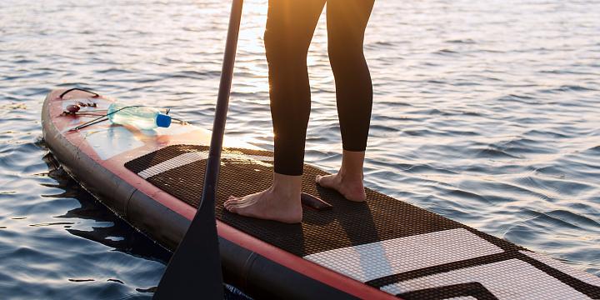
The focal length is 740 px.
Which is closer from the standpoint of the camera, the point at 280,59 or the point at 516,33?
the point at 280,59

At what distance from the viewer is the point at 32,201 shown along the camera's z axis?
165 inches

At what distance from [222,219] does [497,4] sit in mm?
14284

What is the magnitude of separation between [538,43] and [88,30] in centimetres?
696

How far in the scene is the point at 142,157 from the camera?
396 centimetres

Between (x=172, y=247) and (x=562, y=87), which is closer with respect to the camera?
(x=172, y=247)

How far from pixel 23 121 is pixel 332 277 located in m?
4.08

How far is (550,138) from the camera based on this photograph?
5.79m

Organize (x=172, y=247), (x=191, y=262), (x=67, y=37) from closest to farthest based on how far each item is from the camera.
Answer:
(x=191, y=262), (x=172, y=247), (x=67, y=37)

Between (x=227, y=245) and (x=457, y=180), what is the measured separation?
223cm

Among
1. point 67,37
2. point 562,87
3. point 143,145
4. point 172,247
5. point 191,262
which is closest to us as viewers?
point 191,262

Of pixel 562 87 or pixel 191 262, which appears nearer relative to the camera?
pixel 191 262

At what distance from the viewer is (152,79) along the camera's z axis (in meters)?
8.12

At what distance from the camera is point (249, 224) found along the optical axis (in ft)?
10.1

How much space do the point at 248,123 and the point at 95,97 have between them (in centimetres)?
135

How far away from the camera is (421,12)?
15.1m

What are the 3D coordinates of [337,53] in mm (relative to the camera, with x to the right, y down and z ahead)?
(158, -401, 3076)

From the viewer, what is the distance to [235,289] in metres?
3.01

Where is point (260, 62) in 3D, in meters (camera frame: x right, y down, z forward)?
(-0.50, -1.10, 9.25)

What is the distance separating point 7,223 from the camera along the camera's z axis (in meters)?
3.88

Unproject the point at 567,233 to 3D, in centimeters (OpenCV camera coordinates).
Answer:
(144, 45, 396)

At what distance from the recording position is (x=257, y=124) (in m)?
6.14

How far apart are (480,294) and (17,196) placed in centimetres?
286
